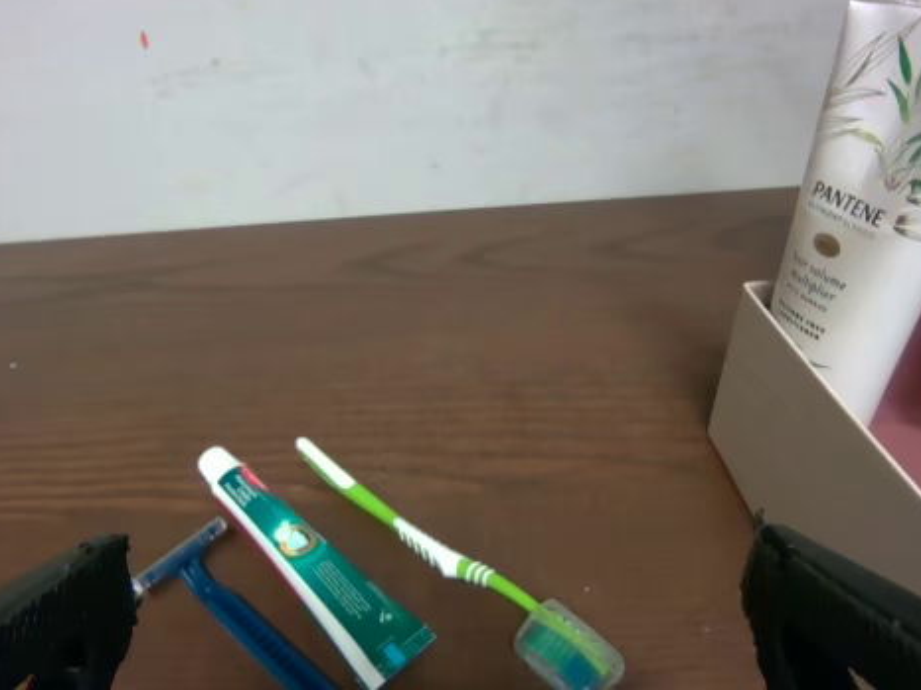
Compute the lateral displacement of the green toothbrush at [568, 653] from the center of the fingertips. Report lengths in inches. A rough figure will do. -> 2 in to the right
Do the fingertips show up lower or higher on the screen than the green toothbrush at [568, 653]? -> Higher
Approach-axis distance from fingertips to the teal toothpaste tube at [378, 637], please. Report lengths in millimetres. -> 102 mm
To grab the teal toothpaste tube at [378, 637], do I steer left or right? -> Left
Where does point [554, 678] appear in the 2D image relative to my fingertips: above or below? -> Below
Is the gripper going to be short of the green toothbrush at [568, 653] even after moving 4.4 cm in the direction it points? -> Yes
